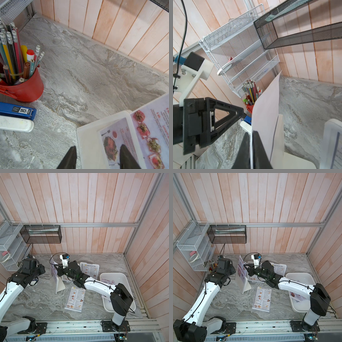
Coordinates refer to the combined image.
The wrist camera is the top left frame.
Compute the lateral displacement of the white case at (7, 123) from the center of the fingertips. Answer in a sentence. The TCP must translate sideways to align with the white case at (7, 123), by 22.1 centimetres left.
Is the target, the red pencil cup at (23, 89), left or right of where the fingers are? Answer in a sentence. To bring the tool in line with the red pencil cup at (23, 89), nudge it left.
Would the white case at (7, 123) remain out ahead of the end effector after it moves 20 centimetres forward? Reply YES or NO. NO
